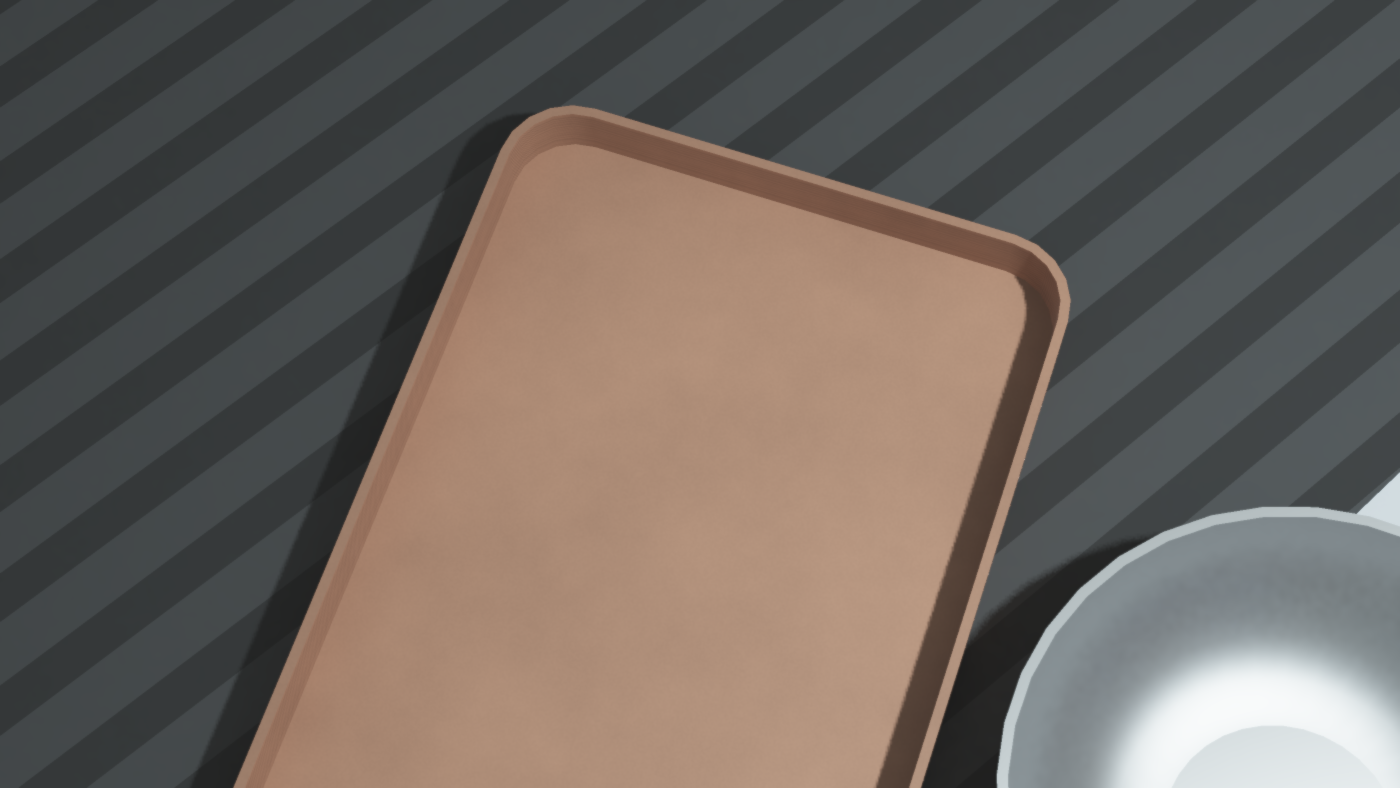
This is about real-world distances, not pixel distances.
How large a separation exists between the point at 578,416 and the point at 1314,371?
0.231m

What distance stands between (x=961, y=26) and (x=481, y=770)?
295 mm

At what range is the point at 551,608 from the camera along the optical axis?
78.3 cm

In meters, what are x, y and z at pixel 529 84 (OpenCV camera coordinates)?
(-0.056, -0.102, 0.856)

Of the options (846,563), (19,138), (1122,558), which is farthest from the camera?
(19,138)

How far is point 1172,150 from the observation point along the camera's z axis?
84.5cm

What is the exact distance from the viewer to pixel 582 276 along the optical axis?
82.6cm

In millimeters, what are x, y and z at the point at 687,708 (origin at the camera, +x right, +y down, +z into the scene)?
(-4, 93, 771)

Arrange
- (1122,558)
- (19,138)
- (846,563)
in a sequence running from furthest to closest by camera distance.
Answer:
(19,138), (846,563), (1122,558)

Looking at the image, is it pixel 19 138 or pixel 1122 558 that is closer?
pixel 1122 558

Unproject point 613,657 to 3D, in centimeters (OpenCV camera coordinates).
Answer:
(-2.6, 7.9, 77.7)

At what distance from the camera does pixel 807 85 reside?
0.855 meters

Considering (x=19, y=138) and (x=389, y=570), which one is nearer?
(x=389, y=570)

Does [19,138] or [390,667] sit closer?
[390,667]

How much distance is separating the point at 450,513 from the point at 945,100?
214 mm

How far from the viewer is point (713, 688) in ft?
2.536

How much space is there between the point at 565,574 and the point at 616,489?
0.031 meters

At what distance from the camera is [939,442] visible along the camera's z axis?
803mm

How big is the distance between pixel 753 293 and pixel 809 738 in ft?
0.478

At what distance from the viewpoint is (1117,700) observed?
0.760m

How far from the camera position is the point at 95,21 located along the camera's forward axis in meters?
0.866

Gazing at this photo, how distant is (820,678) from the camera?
2.539 ft

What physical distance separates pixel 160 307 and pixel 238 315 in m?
0.025
